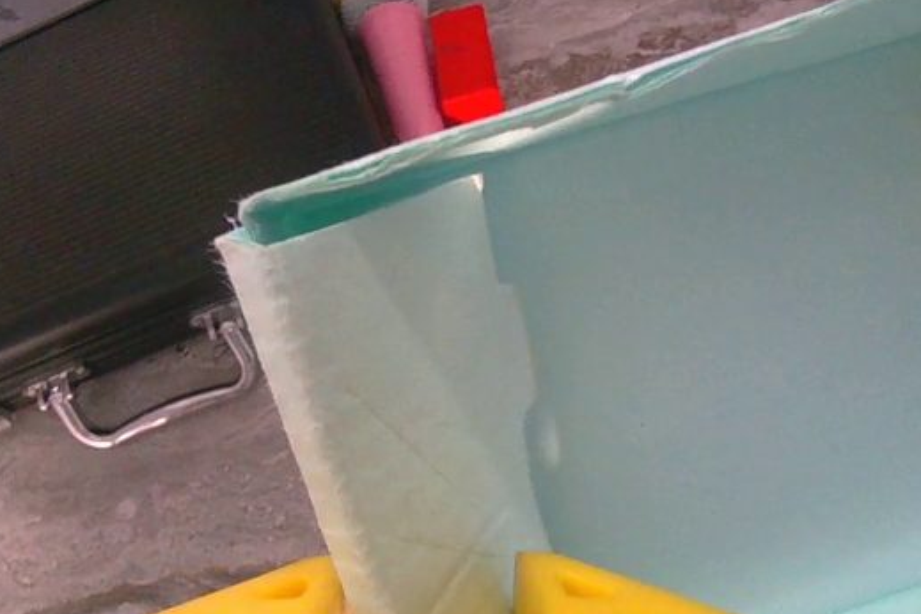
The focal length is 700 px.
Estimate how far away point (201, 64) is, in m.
0.351
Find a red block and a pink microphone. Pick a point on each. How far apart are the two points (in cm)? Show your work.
Red block: at (471, 98), depth ≈ 35.1 cm
Pink microphone: at (384, 0), depth ≈ 36.9 cm
Offset across the image ≈ 7.4 cm
Depth offset = 36.9 − 35.1 = 1.8 cm
Straight-line distance = √(offset across the image² + depth offset²) = √(7.4² + 1.8²) = 7.6 cm
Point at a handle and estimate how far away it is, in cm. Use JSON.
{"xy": [52, 393], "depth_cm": 34.3}
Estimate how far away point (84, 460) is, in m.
0.361
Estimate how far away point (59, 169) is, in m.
0.349
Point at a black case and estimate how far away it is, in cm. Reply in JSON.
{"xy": [45, 188], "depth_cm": 34.6}
